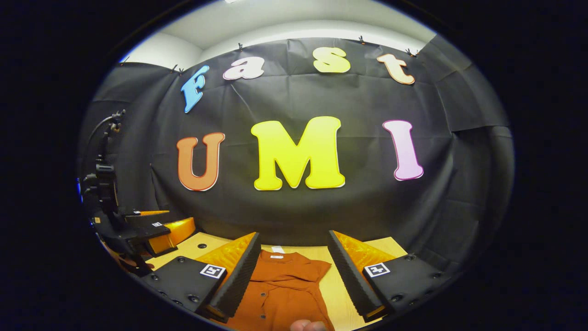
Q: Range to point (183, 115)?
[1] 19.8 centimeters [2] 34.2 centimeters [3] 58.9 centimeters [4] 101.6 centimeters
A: 3
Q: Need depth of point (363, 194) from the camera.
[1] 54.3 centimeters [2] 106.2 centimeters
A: 1
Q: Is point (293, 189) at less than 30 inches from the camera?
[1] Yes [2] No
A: 1
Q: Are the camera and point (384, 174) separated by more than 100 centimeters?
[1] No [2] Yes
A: 1
